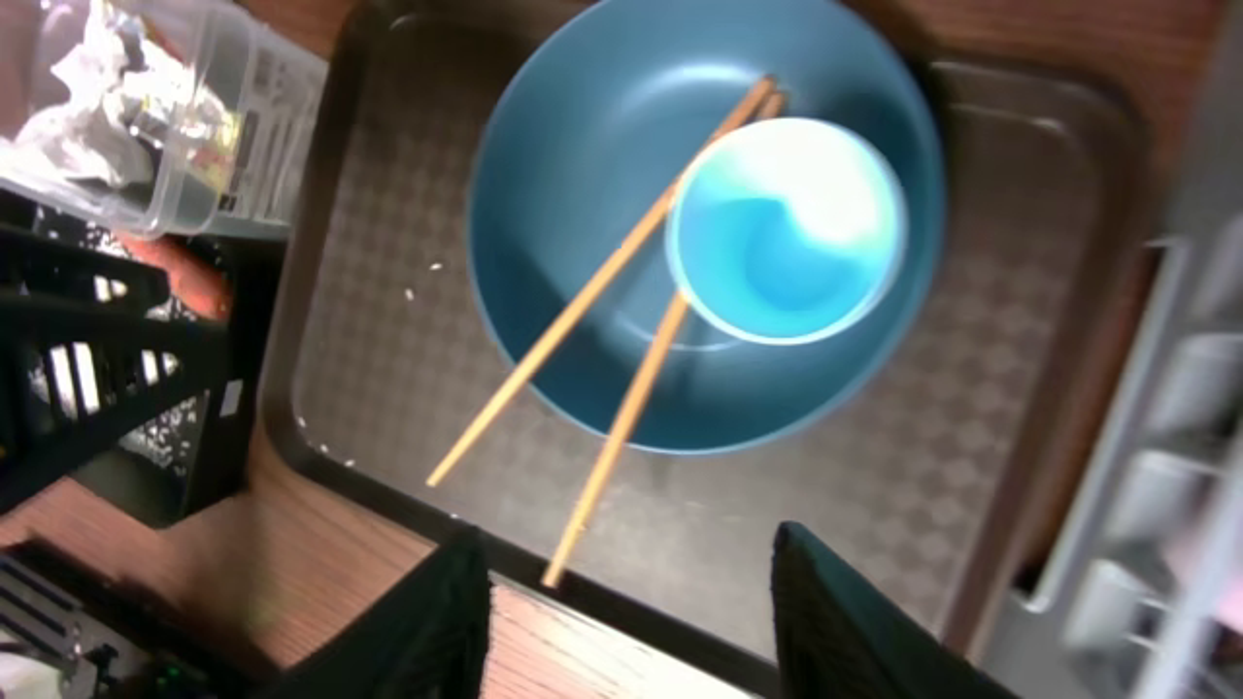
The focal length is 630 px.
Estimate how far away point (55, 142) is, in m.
0.391
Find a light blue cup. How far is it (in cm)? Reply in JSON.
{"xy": [787, 216], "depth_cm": 29.2}
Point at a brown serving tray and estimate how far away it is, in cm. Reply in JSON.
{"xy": [913, 474], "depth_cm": 28.1}
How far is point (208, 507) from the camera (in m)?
0.425
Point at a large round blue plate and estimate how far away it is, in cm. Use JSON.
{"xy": [618, 98], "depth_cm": 31.2}
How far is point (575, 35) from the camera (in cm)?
28.6
